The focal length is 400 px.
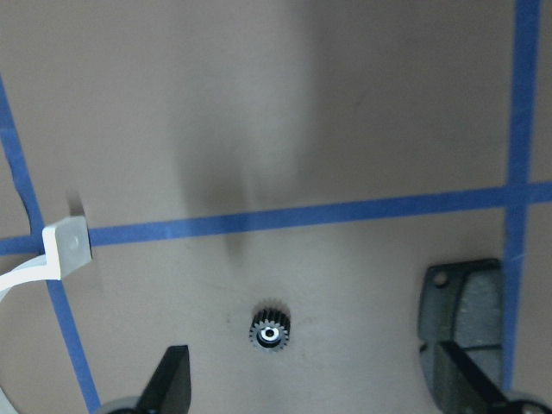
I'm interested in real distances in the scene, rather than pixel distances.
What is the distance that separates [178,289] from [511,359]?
182 mm

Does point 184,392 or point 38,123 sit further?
point 38,123

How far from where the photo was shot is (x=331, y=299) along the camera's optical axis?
210 mm

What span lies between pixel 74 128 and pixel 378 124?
14.4 cm

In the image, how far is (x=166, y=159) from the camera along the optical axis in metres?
0.194

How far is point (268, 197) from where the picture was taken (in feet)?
0.642

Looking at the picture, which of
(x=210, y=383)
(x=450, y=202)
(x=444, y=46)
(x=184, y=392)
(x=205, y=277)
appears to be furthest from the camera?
(x=210, y=383)

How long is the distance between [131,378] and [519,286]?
219 millimetres

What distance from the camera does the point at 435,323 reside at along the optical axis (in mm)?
205

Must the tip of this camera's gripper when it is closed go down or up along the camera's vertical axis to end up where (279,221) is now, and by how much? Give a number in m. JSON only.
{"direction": "up", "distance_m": 0.051}

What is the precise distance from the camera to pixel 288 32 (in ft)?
0.566

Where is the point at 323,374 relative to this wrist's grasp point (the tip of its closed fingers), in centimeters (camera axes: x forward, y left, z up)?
(6.4, -1.3, -3.6)

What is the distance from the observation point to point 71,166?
0.198 m

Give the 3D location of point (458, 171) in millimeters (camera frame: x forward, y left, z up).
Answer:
(185, -83, 17)

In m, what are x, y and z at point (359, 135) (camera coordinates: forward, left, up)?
(0.184, -0.037, 0.033)

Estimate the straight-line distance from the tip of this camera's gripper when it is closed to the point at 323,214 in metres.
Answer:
0.066

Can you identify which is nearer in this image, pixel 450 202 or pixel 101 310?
pixel 450 202

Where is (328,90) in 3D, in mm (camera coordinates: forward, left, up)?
(179, -22, 53)

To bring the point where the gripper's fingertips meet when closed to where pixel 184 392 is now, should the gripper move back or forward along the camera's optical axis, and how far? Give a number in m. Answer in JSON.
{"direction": "back", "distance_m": 0.023}

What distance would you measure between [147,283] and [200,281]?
0.096 feet

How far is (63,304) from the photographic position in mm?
223

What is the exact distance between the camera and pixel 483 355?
20.3 cm

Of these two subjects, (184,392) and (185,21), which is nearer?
(184,392)

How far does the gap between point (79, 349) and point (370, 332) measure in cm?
16.6

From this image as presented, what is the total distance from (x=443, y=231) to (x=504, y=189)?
0.033 m

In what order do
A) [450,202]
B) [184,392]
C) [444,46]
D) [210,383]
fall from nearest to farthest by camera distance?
[184,392] < [444,46] < [450,202] < [210,383]

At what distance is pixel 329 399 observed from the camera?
230 mm
